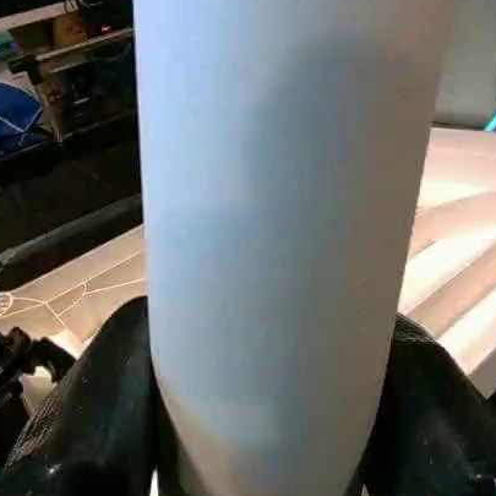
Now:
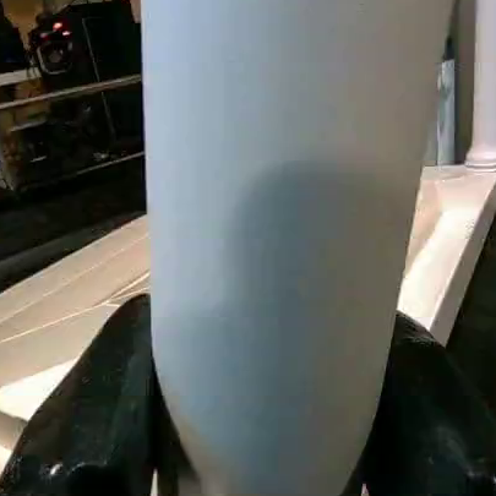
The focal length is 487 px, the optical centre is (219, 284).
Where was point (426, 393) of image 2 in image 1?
on the gripper
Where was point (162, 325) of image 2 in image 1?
on the gripper
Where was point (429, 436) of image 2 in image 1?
on the gripper
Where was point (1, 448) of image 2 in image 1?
hidden
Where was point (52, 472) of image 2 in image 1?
on the gripper
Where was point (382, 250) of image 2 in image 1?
on the gripper
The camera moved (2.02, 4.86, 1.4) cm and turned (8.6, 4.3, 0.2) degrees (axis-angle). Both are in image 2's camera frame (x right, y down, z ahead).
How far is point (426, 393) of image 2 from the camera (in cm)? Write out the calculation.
In image 1: it moves with the camera, so can't triangulate
Estimated depth: about 6.5 cm
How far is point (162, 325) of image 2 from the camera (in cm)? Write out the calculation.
In image 1: it moves with the camera, so can't triangulate
Estimated depth: about 6.5 cm
